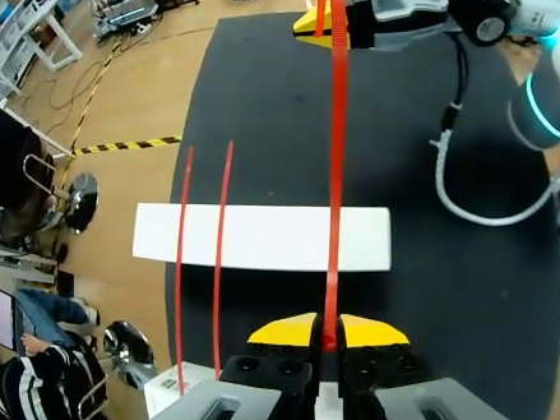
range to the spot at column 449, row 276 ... 32.3 cm.
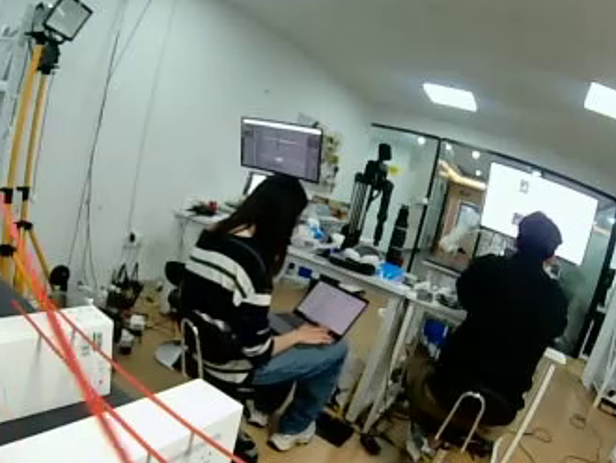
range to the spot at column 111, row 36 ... 229.7 cm.
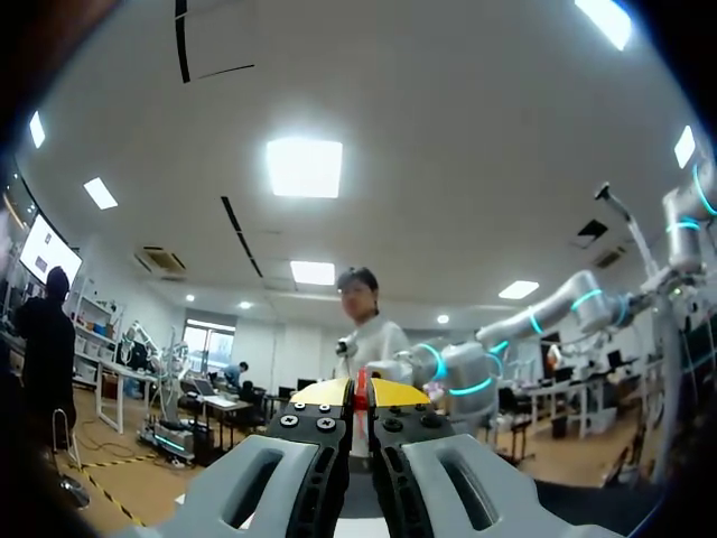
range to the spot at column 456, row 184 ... 187.5 cm.
